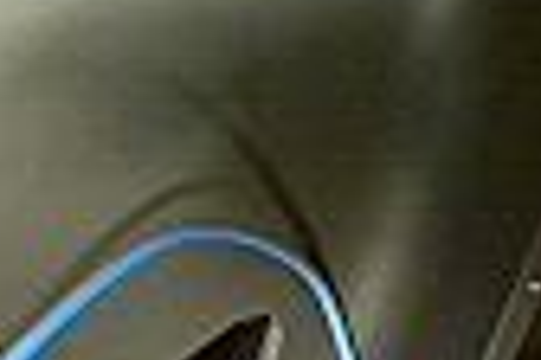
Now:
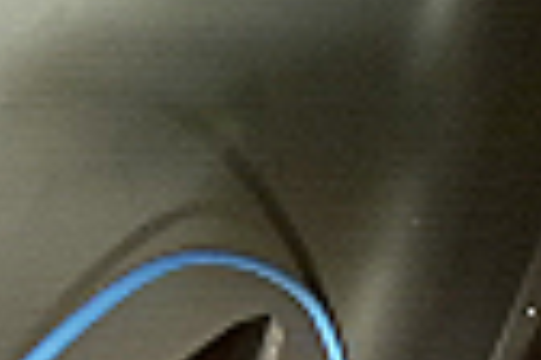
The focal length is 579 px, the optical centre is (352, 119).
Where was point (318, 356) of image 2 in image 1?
[325, 341]
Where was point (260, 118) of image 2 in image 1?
[262, 96]
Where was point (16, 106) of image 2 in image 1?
[16, 82]
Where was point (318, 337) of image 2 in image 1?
[325, 321]
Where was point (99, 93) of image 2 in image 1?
[99, 69]
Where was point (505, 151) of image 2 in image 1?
[508, 129]
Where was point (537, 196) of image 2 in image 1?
[540, 174]
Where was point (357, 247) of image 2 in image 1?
[359, 226]
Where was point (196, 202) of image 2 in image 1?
[197, 180]
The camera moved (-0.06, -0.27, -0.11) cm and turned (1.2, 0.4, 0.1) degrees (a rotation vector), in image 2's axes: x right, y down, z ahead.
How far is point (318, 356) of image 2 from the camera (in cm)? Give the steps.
Match in image 1: (325, 341)
Lens distortion: small
Corrected for the turn = (325, 341) rotated by (-1.2, -0.4, -0.1) degrees = (321, 355)
Disparity in x = 321 − 318 = 3 px, too small to triangulate
Depth by eye ≈ 17.9 cm
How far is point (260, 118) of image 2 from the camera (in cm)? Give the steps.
Match in image 1: (262, 96)
Lens distortion: small
Corrected for the turn = (262, 96) rotated by (-1.2, -0.4, -0.1) degrees = (258, 108)
Disparity in y = 108 − 118 = -10 px
Pixels from centre = 108 − 119 = -11 px
Depth = (focal length × move down − pixels from centre × move ahead) ÷ disparity = (579 × (-0.27) − (-11) × (-0.11)) ÷ (-10) = (-156.33 − 1.21) ÷ (-10) = -157.54 ÷ (-10) = 15.8 cm
